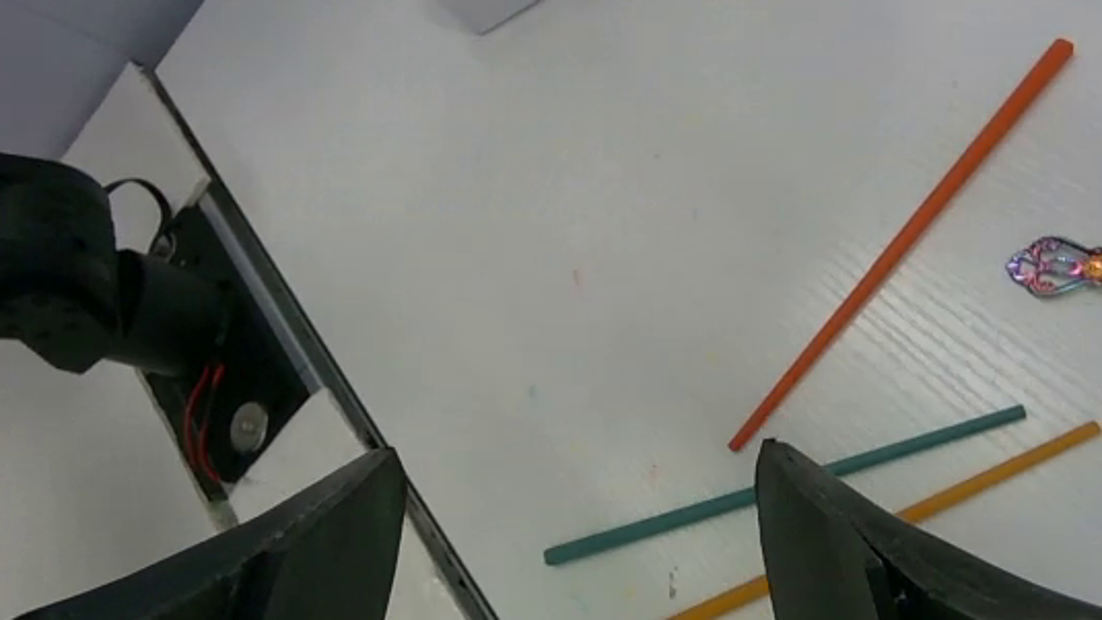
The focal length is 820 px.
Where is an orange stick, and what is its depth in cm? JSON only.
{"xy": [1041, 75], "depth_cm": 28.5}
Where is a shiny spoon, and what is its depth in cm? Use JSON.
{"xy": [1053, 264], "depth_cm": 27.0}
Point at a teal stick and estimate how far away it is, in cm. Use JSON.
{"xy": [633, 532], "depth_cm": 32.2}
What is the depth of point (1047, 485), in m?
0.26
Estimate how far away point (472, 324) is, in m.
0.39
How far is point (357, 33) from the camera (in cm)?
50.0
